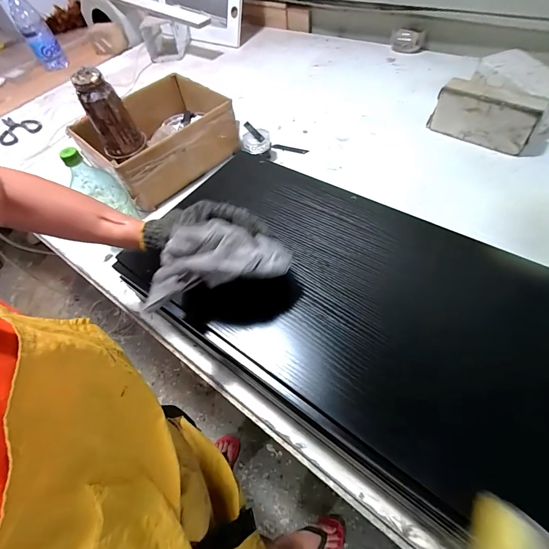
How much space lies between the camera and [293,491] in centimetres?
109.5

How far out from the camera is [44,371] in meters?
0.207

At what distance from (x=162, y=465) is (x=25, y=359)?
0.601 feet

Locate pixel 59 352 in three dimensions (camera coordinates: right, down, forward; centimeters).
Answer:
(-15.5, 5.6, 22.4)

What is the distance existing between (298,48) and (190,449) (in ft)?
4.479

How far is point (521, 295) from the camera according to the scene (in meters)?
0.442

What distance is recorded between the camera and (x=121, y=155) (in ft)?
2.290

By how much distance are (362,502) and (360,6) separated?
1.444 meters

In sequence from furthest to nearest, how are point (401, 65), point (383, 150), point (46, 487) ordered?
point (401, 65) > point (383, 150) > point (46, 487)

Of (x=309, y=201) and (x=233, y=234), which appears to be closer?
(x=233, y=234)

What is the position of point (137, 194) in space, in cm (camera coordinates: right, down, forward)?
(-29.9, -17.5, 67.6)

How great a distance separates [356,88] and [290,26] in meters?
0.655

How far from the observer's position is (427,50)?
1.047 meters

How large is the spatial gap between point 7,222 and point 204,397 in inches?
43.31

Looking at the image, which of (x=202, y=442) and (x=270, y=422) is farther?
(x=202, y=442)

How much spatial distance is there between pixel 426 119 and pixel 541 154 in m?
0.257

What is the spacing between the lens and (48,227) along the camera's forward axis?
393 millimetres

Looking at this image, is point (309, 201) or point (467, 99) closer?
point (309, 201)

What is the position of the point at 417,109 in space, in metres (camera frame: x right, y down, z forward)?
(0.370, -0.427, 0.804)

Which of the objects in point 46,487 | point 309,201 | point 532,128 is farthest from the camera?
point 532,128

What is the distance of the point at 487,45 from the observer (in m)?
0.999

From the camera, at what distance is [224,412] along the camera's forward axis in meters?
1.278

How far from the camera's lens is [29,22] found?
1.251 m
